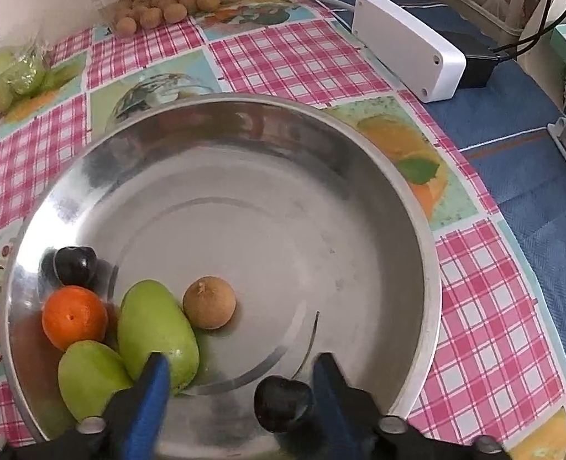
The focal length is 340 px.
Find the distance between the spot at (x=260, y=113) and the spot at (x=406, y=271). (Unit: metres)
0.125

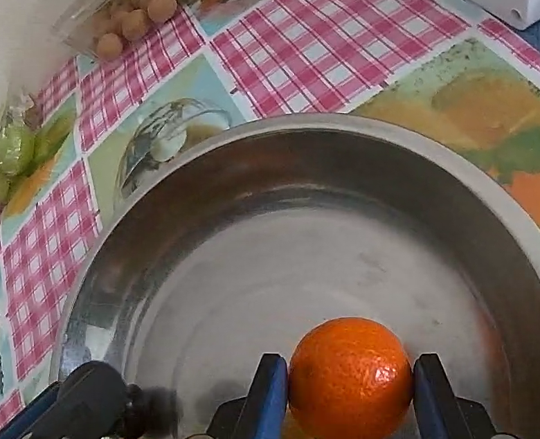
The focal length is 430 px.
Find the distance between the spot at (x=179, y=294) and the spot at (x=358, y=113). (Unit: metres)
0.125

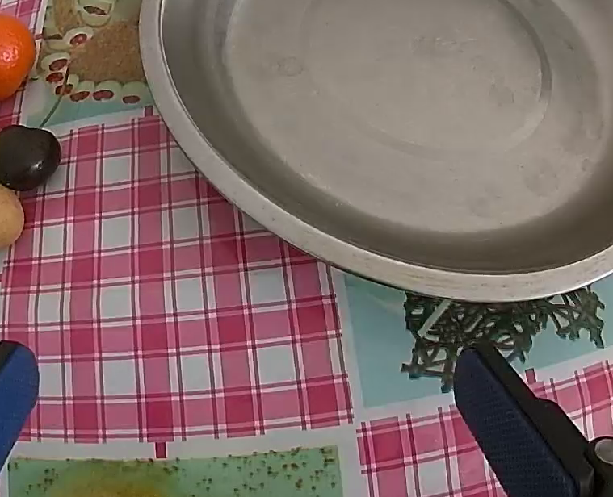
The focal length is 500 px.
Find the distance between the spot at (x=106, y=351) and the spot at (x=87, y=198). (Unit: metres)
0.060

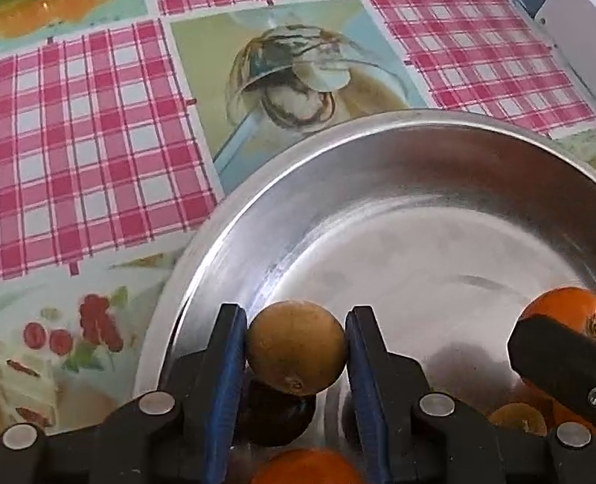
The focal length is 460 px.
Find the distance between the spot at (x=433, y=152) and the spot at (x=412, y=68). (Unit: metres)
0.075

